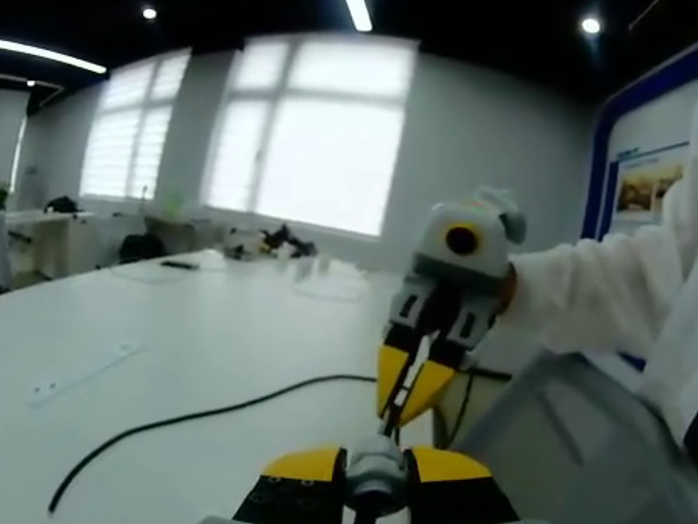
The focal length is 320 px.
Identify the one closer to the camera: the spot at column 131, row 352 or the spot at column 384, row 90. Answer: spot at column 131, row 352
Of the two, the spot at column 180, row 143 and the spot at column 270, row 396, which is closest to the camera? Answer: spot at column 270, row 396
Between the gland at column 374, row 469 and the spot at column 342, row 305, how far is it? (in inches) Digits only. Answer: 40.7
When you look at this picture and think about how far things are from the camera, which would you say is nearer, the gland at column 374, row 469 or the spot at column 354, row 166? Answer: gland at column 374, row 469
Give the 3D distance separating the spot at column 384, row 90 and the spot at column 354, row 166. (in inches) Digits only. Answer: 27.6
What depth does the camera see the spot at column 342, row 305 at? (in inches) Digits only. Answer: 43.8
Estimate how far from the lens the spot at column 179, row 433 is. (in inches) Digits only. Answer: 13.7
